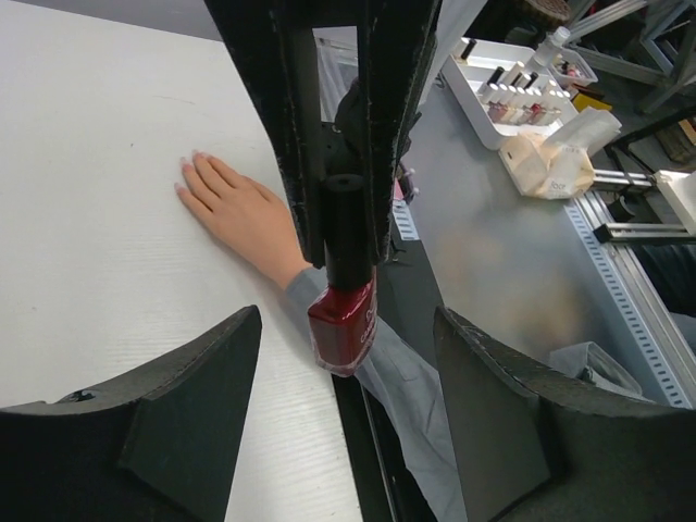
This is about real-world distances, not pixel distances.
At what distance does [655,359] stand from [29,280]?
0.804 meters

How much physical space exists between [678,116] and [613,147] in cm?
41.6

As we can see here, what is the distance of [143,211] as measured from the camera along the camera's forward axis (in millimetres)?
447

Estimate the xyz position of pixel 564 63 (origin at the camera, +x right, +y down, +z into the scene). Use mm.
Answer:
(1228, -1167, 2416)

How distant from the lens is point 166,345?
39.1 centimetres

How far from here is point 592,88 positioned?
8.521 feet

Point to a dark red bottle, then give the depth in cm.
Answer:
[345, 322], 13.7 cm

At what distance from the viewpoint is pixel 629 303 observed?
685 millimetres

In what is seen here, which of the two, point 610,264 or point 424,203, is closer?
point 424,203

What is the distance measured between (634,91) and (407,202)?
3.421m

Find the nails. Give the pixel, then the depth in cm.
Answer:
(185, 162), 49.8 cm

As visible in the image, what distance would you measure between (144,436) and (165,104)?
55.2cm

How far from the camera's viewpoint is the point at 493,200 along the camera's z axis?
68.2cm

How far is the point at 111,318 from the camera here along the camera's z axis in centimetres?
38.4

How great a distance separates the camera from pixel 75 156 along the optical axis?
1.475 feet

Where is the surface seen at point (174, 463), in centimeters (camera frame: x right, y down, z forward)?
(-3.4, 3.7, 8.1)

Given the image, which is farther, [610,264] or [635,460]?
[610,264]

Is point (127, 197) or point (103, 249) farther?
point (127, 197)

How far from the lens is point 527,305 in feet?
1.953
